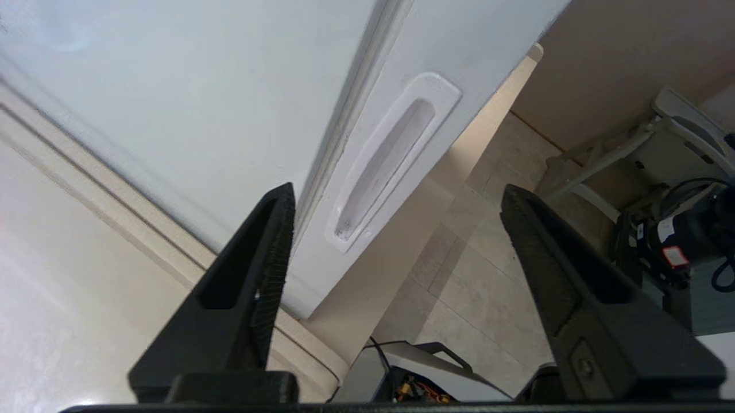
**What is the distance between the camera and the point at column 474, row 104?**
roughly 136 millimetres

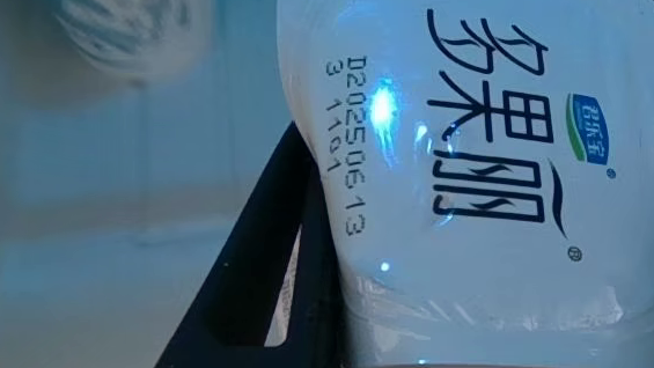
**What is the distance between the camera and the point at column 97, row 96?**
roughly 291 millimetres

